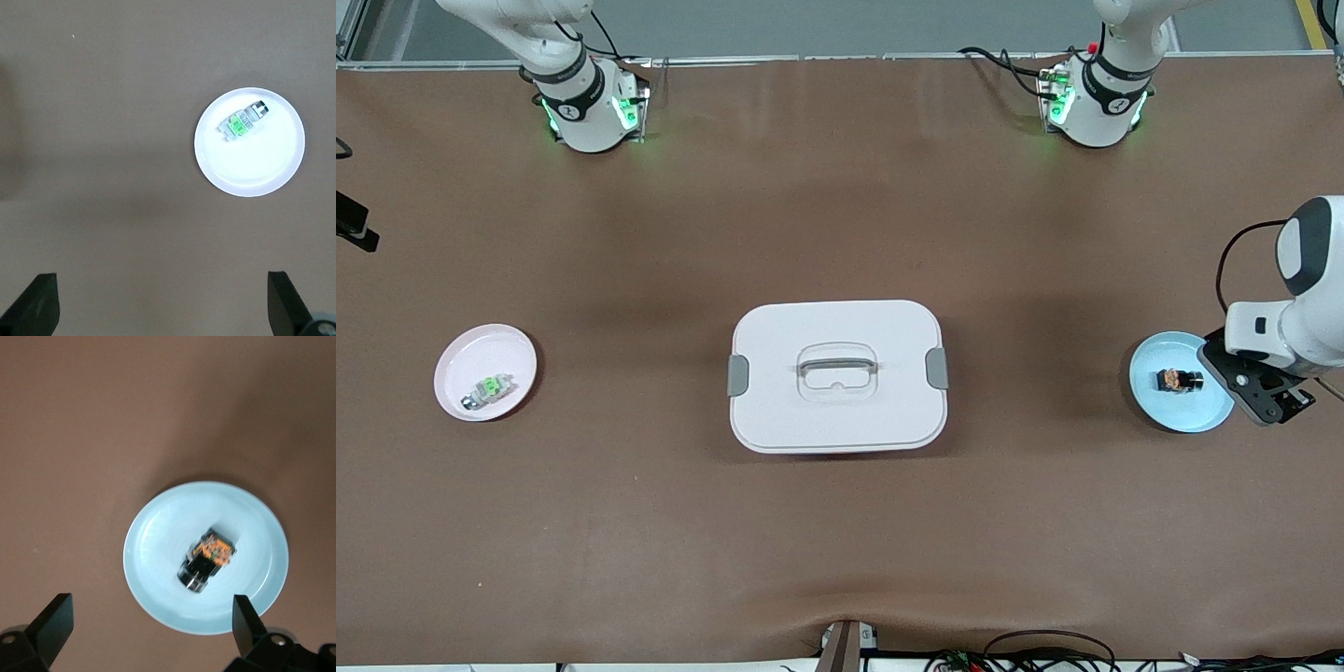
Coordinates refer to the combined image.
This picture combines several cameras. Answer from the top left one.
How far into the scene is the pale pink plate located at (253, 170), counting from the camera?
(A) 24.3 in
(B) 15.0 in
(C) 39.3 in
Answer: (A)
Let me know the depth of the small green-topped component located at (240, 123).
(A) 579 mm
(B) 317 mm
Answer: (A)
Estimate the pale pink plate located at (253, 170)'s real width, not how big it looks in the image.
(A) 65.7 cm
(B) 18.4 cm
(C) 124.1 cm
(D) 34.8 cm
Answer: (B)
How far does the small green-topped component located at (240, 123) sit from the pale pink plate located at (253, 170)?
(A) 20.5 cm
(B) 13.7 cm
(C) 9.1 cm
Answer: (C)
